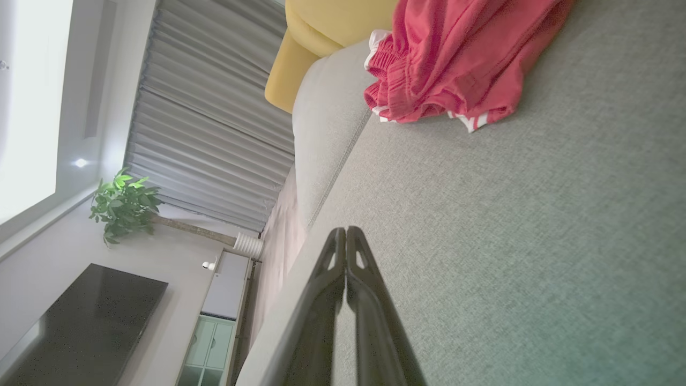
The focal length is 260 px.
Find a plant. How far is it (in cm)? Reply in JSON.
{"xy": [124, 204], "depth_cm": 292.5}
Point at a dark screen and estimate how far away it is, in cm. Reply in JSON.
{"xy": [80, 317], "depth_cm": 200.7}
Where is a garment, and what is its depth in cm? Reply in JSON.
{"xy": [455, 58], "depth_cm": 16.5}
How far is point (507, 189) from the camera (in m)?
0.15
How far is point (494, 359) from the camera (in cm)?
12.8
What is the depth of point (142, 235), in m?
3.03
